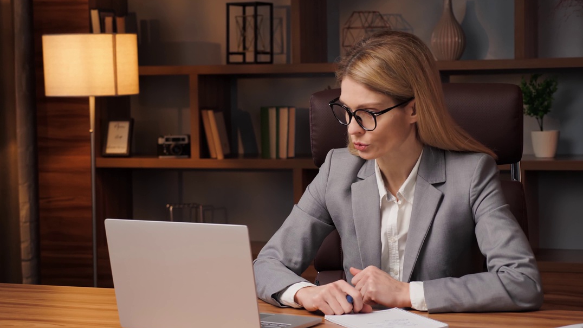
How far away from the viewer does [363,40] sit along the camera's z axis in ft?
5.77

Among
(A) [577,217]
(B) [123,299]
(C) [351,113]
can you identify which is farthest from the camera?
(A) [577,217]

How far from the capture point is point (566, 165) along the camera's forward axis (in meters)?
2.99

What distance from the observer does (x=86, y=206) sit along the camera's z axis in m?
3.53

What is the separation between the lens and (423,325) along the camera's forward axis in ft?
4.29

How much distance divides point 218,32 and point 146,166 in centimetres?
73

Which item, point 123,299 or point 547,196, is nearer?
point 123,299

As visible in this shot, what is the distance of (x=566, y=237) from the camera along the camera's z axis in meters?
3.31

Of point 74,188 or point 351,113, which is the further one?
point 74,188

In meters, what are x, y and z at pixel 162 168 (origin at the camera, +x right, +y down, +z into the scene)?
(-0.63, 0.02, 3.73)

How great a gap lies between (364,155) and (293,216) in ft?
0.85

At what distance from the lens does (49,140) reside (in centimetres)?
355

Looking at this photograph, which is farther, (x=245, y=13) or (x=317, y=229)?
(x=245, y=13)

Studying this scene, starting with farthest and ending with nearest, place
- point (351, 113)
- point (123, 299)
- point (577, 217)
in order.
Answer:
1. point (577, 217)
2. point (351, 113)
3. point (123, 299)

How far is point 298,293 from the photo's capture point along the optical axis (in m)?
1.47

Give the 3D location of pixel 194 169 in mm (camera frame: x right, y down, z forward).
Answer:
(-472, 26, 3725)

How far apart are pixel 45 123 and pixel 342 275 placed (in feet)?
6.62

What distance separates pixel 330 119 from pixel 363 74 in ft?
1.22

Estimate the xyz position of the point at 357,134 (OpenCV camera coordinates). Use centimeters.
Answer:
(14, -6, 165)

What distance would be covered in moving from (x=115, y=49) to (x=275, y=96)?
81 cm

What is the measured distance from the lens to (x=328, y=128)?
6.65ft

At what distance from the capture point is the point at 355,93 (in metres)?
1.66

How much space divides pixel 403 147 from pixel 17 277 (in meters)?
2.41
